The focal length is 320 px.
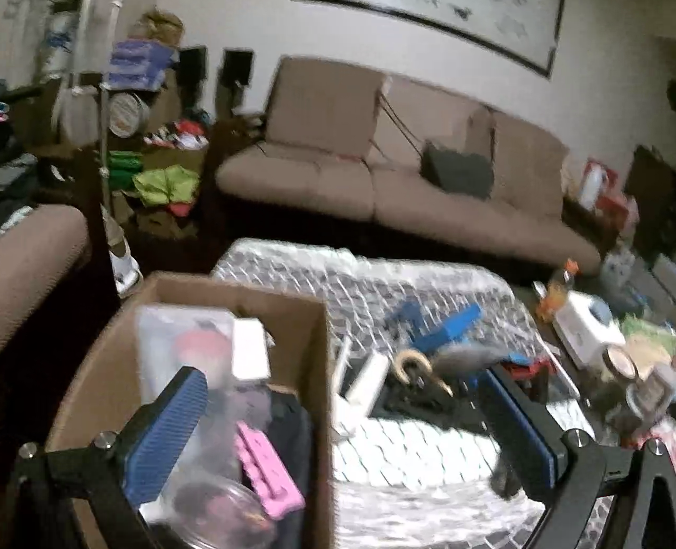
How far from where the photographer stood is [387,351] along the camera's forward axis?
0.49 m

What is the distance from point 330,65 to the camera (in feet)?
4.73

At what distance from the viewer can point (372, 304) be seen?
582 mm

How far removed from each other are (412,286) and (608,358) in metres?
0.42

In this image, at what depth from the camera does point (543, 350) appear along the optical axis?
549 millimetres

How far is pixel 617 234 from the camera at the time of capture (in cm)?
139.2

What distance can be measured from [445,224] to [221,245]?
927 mm

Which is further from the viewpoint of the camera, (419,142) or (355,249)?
(419,142)

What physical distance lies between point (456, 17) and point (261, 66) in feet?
3.89

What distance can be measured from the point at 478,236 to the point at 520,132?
2.878ft

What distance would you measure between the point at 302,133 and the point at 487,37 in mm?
1304

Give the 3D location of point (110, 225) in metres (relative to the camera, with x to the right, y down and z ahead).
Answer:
(-0.851, -0.185, 0.990)

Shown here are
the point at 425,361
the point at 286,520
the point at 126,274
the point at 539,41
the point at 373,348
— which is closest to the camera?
the point at 286,520

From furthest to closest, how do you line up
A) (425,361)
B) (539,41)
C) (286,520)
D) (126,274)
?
(539,41), (126,274), (425,361), (286,520)

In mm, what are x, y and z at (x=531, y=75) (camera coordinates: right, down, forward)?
(1224, -1268, 1509)

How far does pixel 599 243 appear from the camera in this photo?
1316 millimetres

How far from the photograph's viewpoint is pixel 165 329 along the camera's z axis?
0.21 meters

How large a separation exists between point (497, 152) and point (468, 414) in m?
1.59

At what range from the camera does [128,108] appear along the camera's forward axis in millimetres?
1237

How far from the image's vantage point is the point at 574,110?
158.4cm

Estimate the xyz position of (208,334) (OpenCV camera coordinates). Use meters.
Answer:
(-0.093, 0.043, 0.218)

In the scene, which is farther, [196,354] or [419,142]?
[419,142]

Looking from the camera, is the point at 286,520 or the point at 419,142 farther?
the point at 419,142
